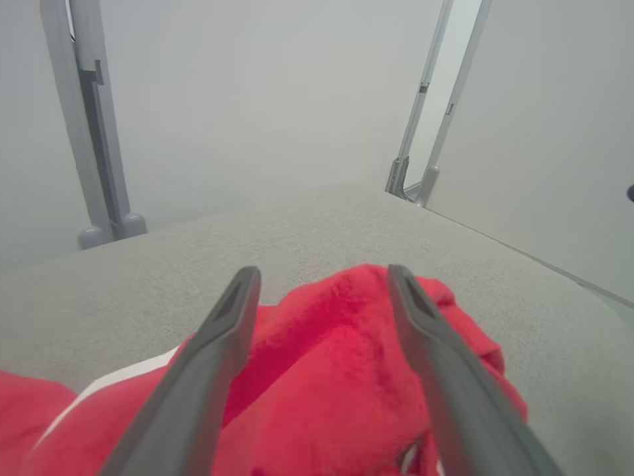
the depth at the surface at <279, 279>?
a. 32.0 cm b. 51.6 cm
a
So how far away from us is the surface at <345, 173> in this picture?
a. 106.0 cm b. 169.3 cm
a
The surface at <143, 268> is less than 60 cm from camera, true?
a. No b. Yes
b
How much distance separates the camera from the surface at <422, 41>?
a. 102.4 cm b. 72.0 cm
a
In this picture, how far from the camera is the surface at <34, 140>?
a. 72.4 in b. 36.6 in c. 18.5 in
c
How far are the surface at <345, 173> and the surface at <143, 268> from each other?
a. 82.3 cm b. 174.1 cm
a
